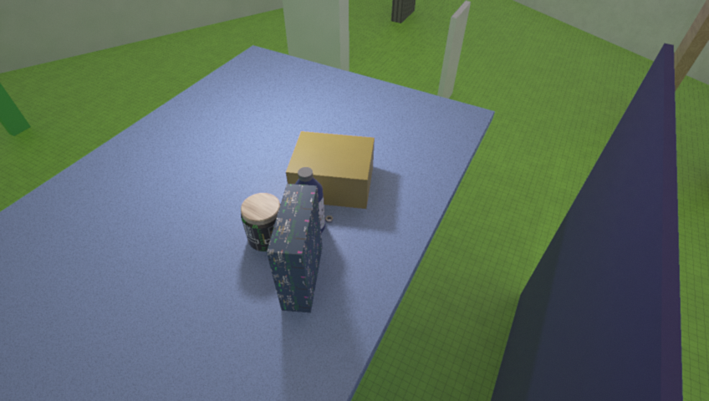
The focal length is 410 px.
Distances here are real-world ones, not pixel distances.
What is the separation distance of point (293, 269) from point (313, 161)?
0.338m

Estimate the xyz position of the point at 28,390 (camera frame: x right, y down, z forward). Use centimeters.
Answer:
(-55.3, 32.3, 69.4)

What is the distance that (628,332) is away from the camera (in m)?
0.552

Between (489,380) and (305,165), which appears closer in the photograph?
(305,165)

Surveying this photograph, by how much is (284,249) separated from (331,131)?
1.979 ft

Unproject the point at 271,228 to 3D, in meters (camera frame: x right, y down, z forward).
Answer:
(-0.172, 0.058, 0.842)

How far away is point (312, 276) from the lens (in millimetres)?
780

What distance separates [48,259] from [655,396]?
1.077 metres

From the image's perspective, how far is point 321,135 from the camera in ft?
3.356

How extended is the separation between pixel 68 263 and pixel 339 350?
2.010 feet

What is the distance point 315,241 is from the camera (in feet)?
2.607

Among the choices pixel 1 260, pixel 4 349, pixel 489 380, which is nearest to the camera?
pixel 4 349

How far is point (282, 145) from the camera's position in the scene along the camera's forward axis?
1149mm

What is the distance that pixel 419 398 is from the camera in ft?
4.884

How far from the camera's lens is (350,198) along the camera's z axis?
0.963 meters

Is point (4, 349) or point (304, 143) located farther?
point (304, 143)

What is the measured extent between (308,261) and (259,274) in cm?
17.9

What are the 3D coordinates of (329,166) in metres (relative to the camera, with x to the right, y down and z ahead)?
(-0.057, -0.078, 0.943)

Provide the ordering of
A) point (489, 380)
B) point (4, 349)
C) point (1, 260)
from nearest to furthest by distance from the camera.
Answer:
point (4, 349)
point (1, 260)
point (489, 380)

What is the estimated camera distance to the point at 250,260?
880 millimetres

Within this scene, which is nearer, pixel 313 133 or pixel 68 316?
pixel 68 316

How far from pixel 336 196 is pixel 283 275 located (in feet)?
1.004

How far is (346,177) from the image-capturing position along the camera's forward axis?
91.8 cm
